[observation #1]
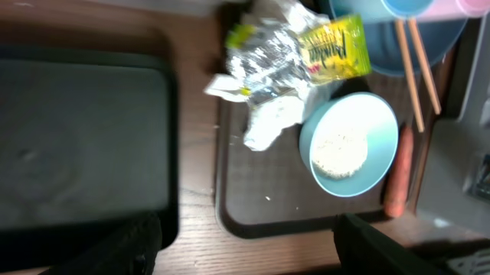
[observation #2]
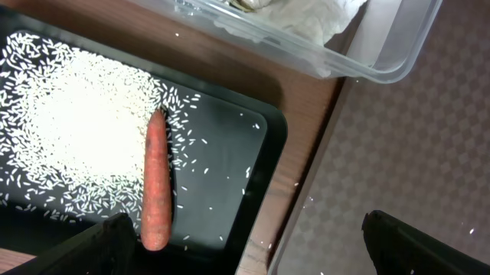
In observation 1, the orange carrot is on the right.
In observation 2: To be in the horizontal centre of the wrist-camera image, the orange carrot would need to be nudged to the right.
